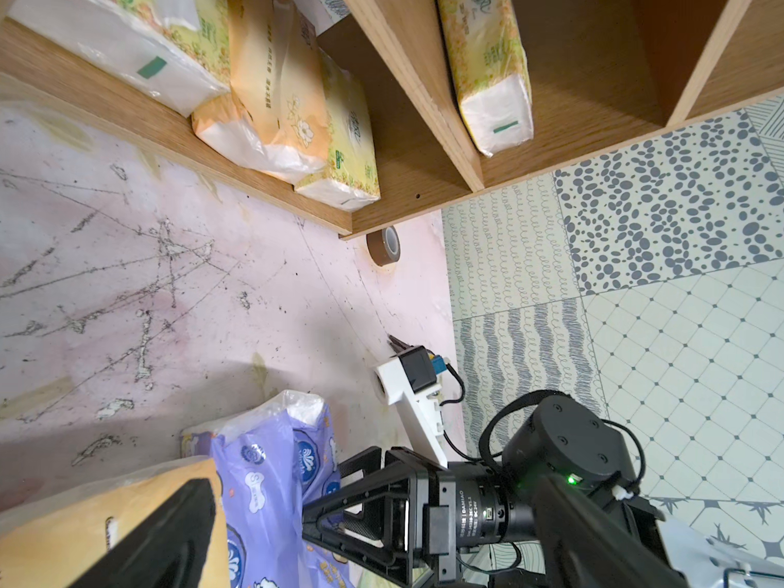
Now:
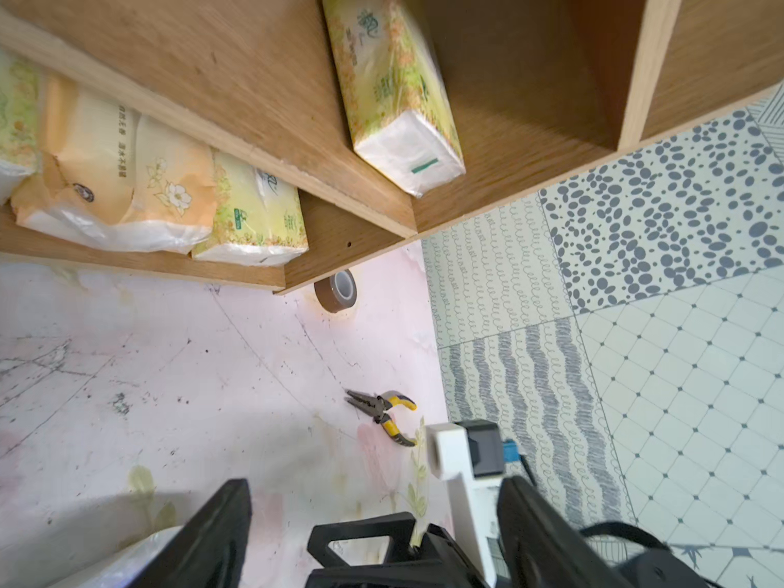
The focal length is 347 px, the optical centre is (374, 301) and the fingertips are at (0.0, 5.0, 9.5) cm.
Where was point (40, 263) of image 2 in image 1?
[197, 172]
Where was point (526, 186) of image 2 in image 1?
[584, 152]
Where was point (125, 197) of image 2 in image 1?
[272, 124]
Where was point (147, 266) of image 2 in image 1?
[266, 189]
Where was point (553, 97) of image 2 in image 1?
[614, 79]
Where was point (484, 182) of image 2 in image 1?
[548, 147]
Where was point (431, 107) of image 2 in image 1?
[524, 75]
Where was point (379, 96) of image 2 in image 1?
[488, 61]
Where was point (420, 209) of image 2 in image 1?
[487, 168]
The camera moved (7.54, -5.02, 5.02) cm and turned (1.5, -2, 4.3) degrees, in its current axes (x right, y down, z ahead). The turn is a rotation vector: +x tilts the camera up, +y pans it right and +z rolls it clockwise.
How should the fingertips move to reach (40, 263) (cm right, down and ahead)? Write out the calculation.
In image 1: (197, 172)
Lens distortion: small
With the camera's turn undone = (197, 172) rotated by (-1.5, 2, -4.3) degrees = (205, 197)
Shift in x = 205 - 40 = 165 px
Pixels from centre = 205 - 374 = -169 px
Depth = (focal length * move right - pixels from centre * move ahead) / shift = (347 * 7.54 - (-169) * 5.02) / 165 = (2616.38 - (-848.38)) / 165 = 3464.76 / 165 = 21.0 cm
Right of the camera ≈ -20.2 cm
Down from the camera ≈ -2.1 cm
Offset = (right, down, depth) - fingertips = (-20.2, -2.1, 21.0) - (0.0, 5.0, 9.5) = (-20.2, -7.1, 11.5) cm
Between the fingers? no
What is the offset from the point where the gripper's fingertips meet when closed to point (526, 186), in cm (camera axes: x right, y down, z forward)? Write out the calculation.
In image 1: (584, 152)
Lens distortion: small
With the camera's turn undone = (584, 152) rotated by (-1.5, 2, -4.3) degrees = (587, 144)
Shift in x = 587 - 526 = 61 px
Pixels from centre = 587 - 374 = 213 px
Depth = (focal length * move right - pixels from centre * move ahead) / shift = (347 * 7.54 - 213 * 5.02) / 61 = (2616.38 - 1069.26) / 61 = 1547.12 / 61 = 25.4 cm
Right of the camera ≈ 11.1 cm
Down from the camera ≈ -7.9 cm
Offset = (right, down, depth) - fingertips = (11.1, -7.9, 25.4) - (0.0, 5.0, 9.5) = (11.1, -12.9, 15.9) cm
Between the fingers? no
